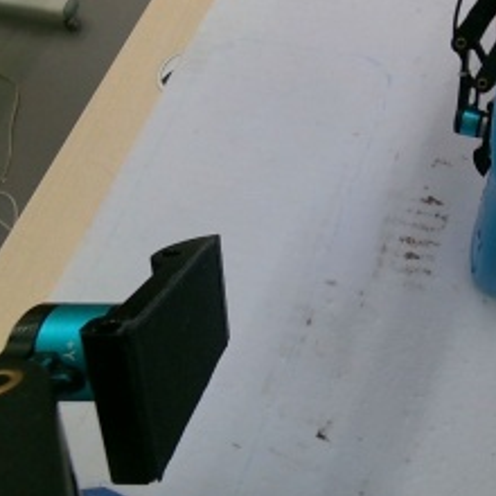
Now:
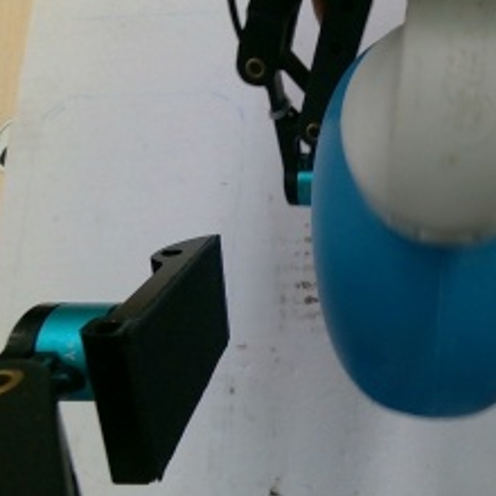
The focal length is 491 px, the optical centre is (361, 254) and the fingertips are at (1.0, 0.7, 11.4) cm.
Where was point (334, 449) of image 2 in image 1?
[397, 408]
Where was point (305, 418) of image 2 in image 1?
[374, 368]
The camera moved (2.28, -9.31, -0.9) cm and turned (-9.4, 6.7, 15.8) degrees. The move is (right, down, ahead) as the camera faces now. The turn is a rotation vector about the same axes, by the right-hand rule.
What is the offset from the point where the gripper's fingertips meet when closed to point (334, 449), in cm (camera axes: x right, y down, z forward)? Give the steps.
In image 1: (397, 408)
Lens distortion: small
Without the rotation = (397, 408) rotated by (9.4, -6.7, -15.8) degrees = (368, 316)
Shift in y = 316 − 449 = -133 px
Pixels from centre = 316 − 254 = 62 px
Depth = (focal length × move down − pixels from centre × move ahead) / shift = (491 × (-9.31) − 62 × (-0.9)) / (-133) = (-4571.21 − (-55.8)) / (-133) = -4515.41 / (-133) = 34.0 cm
Right of the camera = (x − centre x) × depth / focal length = (334 − 361) × 34.0 / 491 = -1.9 cm
Down from the camera = (y − centre y) × depth / focal length = (449 − 254) × 34.0 / 491 = 13.5 cm
From the fingertips = (right, down, depth) − fingertips = (-1.9, 13.5, 34.0) − (1.0, 0.7, 11.4) = (-2.9, 12.8, 22.6) cm
Between the fingers? no
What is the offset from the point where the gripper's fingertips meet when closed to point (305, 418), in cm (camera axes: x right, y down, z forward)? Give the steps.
In image 1: (374, 368)
Lens distortion: small
Without the rotation = (374, 368) rotated by (9.4, -6.7, -15.8) degrees = (336, 287)
Shift in y = 287 − 418 = -131 px
Pixels from centre = 287 − 254 = 33 px
Depth = (focal length × move down − pixels from centre × move ahead) / shift = (491 × (-9.31) − 33 × (-0.9)) / (-131) = (-4571.21 − (-29.7)) / (-131) = -4541.51 / (-131) = 34.7 cm
Right of the camera = (x − centre x) × depth / focal length = (305 − 361) × 34.7 / 491 = -4.0 cm
Down from the camera = (y − centre y) × depth / focal length = (418 − 254) × 34.7 / 491 = 11.6 cm
From the fingertips = (right, down, depth) − fingertips = (-4.0, 11.6, 34.7) − (1.0, 0.7, 11.4) = (-5.0, 10.9, 23.3) cm
Between the fingers? no
